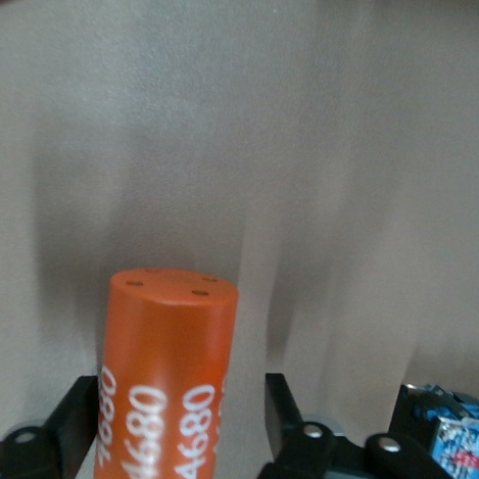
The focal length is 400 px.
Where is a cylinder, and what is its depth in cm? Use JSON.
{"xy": [171, 317], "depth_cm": 11.2}
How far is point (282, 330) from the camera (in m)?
0.169
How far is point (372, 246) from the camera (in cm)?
16.7
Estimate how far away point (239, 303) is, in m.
0.165
